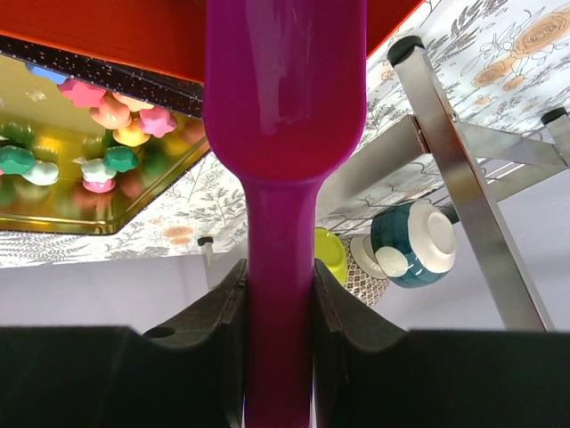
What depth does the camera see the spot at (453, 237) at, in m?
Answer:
Depth: 0.430 metres.
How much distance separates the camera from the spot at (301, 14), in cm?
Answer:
Approximately 9.3 centimetres.
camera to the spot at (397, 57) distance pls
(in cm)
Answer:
Maybe 23.7 centimetres.
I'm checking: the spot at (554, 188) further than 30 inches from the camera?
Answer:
no
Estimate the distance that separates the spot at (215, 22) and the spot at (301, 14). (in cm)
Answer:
That's roughly 2.4 centimetres.
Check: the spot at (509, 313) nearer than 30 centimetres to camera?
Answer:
yes
